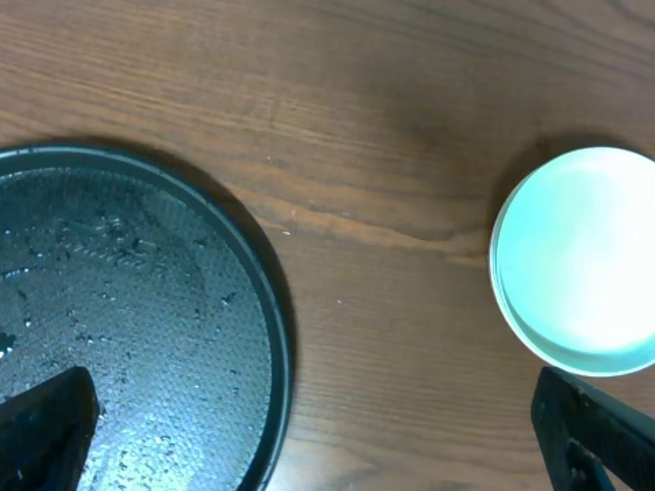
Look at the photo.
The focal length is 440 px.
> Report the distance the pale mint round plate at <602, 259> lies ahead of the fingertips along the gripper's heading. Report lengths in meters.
about 0.273 meters
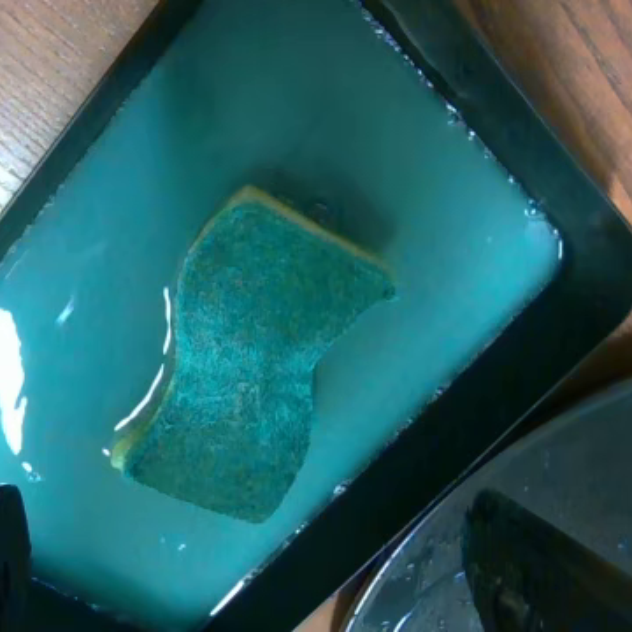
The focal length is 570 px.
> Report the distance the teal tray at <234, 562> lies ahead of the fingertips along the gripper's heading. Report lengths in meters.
about 0.117 meters
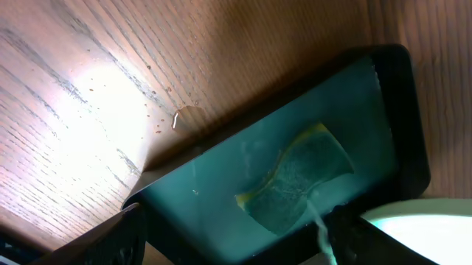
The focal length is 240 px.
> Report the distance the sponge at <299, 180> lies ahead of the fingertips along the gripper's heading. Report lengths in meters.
about 0.118 meters
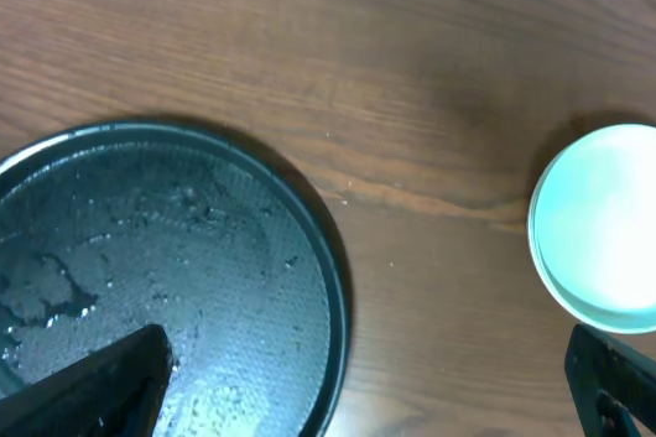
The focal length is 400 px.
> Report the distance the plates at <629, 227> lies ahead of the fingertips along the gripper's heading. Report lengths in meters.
about 0.272 meters
